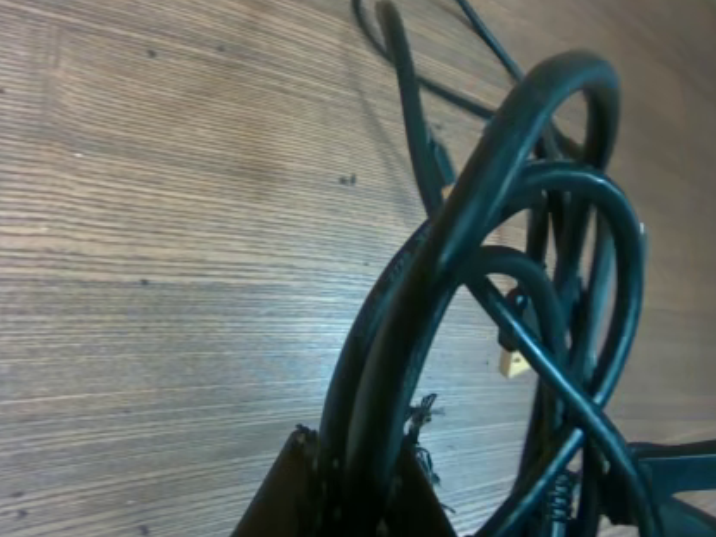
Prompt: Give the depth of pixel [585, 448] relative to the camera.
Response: 13.6 centimetres

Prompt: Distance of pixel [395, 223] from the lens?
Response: 32.8 centimetres

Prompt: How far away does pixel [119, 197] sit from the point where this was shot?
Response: 23.2 centimetres

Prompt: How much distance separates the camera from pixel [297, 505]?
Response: 6.9 centimetres

